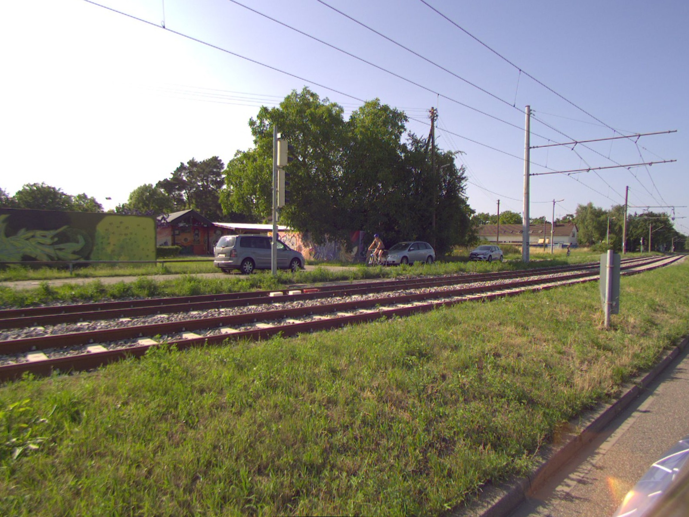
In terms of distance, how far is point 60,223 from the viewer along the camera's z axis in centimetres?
2150

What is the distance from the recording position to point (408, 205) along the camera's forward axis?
106 feet

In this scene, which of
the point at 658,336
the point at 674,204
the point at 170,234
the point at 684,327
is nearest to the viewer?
the point at 658,336

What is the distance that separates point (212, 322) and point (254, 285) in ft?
19.4

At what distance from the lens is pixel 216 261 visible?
17.8m

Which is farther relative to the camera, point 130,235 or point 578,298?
point 130,235

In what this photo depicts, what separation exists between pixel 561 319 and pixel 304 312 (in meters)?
4.42

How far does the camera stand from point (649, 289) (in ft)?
40.4

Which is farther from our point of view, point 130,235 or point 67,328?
point 130,235

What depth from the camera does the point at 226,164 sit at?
108 feet

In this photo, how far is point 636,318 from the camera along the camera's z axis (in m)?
8.15

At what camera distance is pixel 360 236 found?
3225 cm

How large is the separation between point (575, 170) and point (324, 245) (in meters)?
16.7

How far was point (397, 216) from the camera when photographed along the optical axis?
106 feet

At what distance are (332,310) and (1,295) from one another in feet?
21.8

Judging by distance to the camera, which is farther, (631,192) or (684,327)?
(631,192)

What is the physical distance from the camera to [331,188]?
34.3m

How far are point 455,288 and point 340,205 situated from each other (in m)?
19.3

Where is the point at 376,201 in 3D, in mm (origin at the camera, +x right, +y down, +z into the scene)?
(2380, -4097, 32327)

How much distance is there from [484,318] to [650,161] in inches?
945

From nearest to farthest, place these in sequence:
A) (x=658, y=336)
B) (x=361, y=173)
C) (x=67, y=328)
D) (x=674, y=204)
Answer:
(x=67, y=328) < (x=658, y=336) < (x=361, y=173) < (x=674, y=204)

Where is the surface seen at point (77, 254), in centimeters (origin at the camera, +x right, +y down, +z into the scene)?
(-1426, -22, 2210)

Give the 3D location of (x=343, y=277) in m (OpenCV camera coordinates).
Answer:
(-0.06, 0.64, 15.25)
